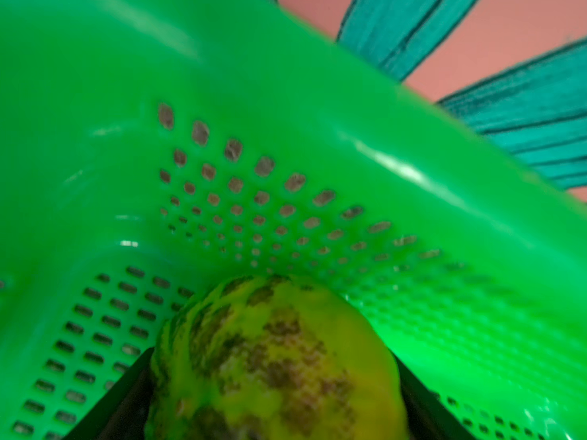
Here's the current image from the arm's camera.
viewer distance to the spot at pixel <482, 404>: 16.2 centimetres
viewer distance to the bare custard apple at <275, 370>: 6.0 centimetres
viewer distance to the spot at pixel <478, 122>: 14.2 centimetres
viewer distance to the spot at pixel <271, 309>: 6.8 centimetres
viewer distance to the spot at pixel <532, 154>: 15.0 centimetres
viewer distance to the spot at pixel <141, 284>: 10.6 centimetres
